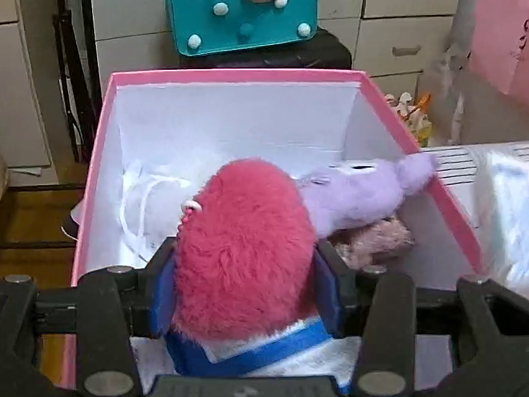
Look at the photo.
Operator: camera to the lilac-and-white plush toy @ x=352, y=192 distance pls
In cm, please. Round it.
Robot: It's roughly 25 centimetres from the lens.
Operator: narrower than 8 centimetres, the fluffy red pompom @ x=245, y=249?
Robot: Yes.
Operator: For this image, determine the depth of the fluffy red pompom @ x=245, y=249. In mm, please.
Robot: That's 134 millimetres.
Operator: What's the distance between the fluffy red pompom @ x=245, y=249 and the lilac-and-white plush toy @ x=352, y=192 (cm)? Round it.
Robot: I'd say 13 centimetres.
